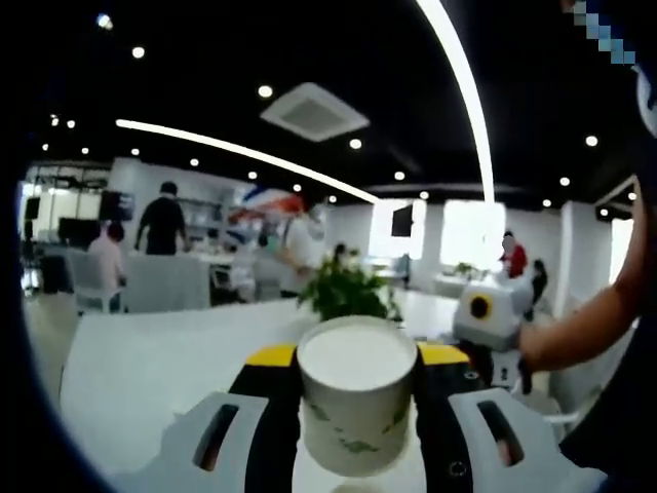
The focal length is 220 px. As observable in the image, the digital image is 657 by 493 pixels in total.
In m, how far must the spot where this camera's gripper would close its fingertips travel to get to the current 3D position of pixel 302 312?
1.074

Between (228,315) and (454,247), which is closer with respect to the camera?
(228,315)

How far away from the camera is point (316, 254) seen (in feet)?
5.411

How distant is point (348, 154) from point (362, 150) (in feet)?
1.254

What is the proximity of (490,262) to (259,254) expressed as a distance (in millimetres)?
5051

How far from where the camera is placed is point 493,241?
4628 mm

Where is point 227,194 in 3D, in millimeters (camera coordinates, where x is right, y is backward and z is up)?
(-3012, -4631, 1407)

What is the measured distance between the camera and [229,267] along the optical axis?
2.444 meters

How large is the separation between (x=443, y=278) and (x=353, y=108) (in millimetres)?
2759

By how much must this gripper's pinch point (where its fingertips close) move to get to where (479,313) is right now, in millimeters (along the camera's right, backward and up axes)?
(134, -65, -12)

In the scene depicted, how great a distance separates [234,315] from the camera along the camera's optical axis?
911 mm

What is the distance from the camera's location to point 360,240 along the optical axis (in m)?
6.851

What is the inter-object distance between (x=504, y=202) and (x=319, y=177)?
4569mm

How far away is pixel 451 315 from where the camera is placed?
50.16 inches

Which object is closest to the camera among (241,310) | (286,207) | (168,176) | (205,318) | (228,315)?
(205,318)

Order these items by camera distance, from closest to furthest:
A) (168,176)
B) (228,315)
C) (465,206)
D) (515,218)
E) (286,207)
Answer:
(228,315), (168,176), (515,218), (465,206), (286,207)

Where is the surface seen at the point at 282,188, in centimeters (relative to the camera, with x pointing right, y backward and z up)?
(-197.7, -602.0, 186.1)

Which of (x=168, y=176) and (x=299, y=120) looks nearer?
(x=299, y=120)

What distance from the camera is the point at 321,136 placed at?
99.55 inches

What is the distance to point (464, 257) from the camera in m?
5.084

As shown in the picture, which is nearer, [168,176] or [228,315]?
[228,315]

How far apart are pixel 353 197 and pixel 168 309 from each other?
21.976 feet

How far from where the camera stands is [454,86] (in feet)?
5.415

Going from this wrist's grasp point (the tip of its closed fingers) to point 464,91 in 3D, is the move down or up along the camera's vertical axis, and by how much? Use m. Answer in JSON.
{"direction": "up", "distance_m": 1.435}

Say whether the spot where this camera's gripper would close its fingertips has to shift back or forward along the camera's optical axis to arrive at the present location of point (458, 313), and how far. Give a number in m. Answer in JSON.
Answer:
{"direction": "forward", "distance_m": 0.091}

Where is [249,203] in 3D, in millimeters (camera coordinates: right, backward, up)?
(-2600, -5163, 1249)

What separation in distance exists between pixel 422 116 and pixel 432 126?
29.8 centimetres
